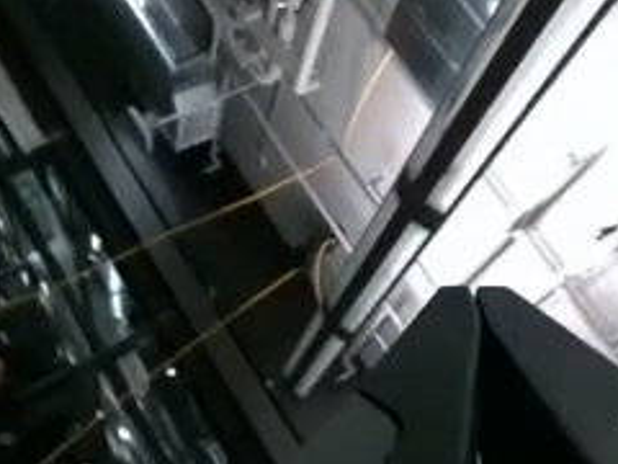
Q: Is point (583, 264) nearer the camera than point (199, 269), or is it the reverse? Tell me briefly.
A: Point (583, 264) is in front.
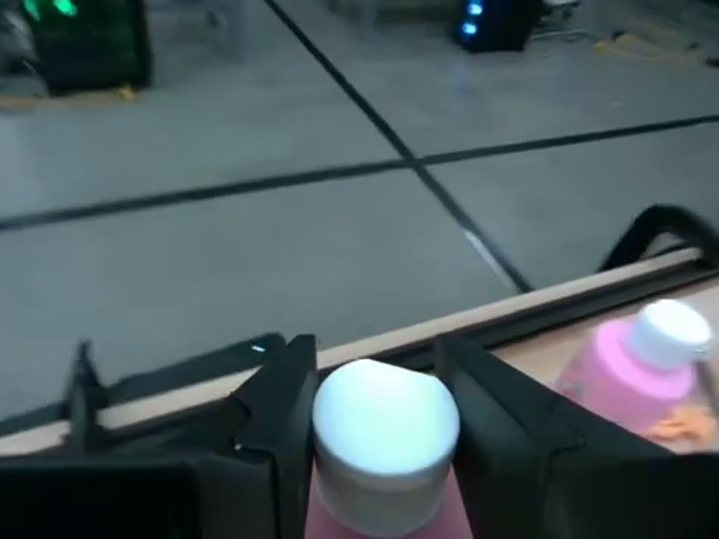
Q: Is point (599, 116) nearer the camera than point (162, 157), or is it the reverse? Tell me briefly.
A: Point (162, 157) is in front.
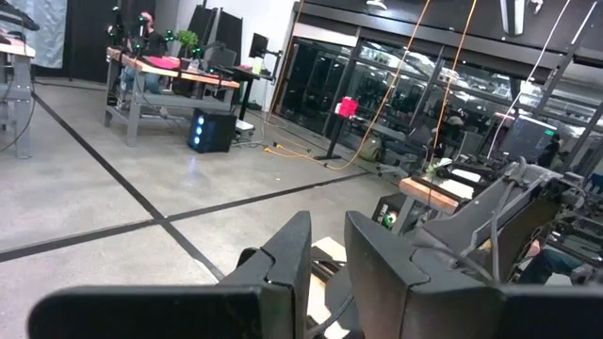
Q: Is point (235, 96) nearer the camera than point (138, 152), or is it the reverse? Tell me briefly.
A: Point (138, 152) is in front.
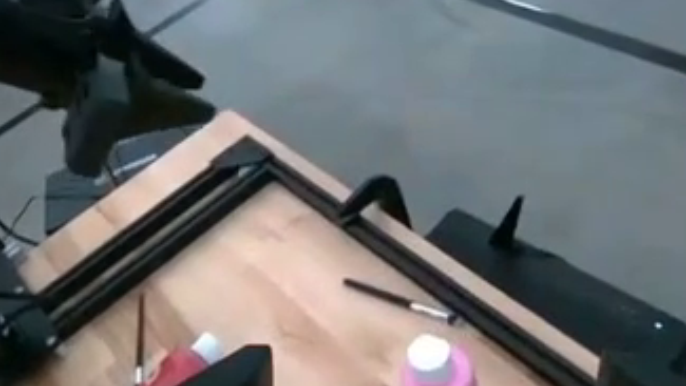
Q: Is point (74, 262) nearer the camera than point (513, 292), or is it the reverse? Tell me briefly.
A: Point (74, 262) is in front.
